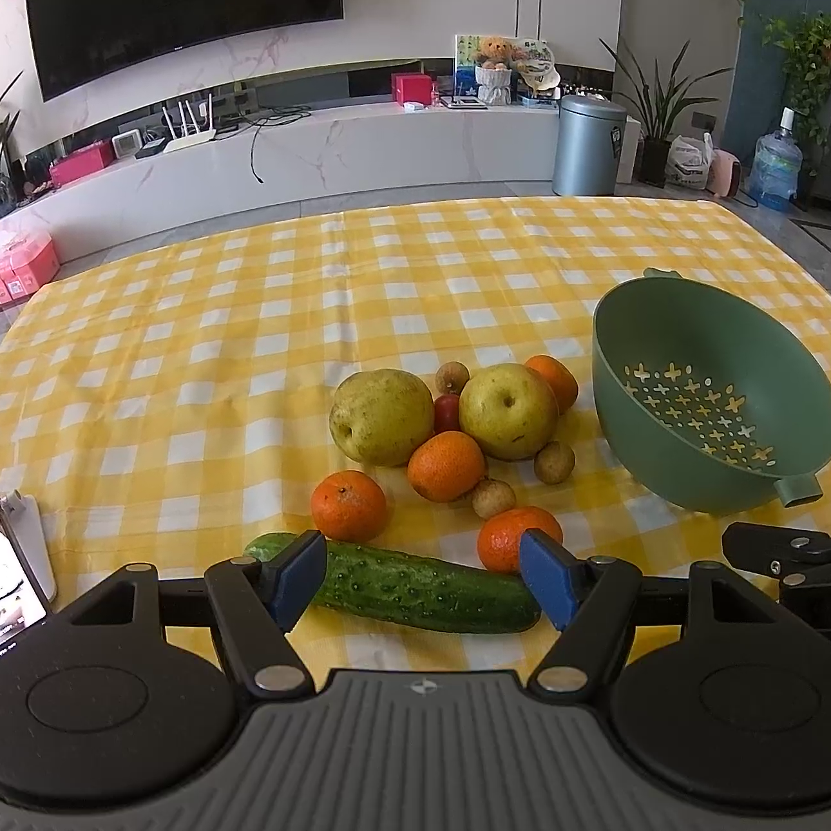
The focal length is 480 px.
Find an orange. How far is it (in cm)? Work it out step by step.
Location: (501, 533)
Edge pixels: (481, 561), (550, 513)
Size in pixels = √((550 - 481)² + (561 - 513)²) = 84 px
Physical size ≈ 4.6 cm
Distance from the camera = focal length × physical size / size in pixels = 480 × 4.6 / 84 = 26.3 cm
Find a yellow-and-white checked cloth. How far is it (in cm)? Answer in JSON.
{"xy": [157, 397], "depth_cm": 36.7}
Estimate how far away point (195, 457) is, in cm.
32.4
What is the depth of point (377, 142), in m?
1.523
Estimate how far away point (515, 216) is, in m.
0.581
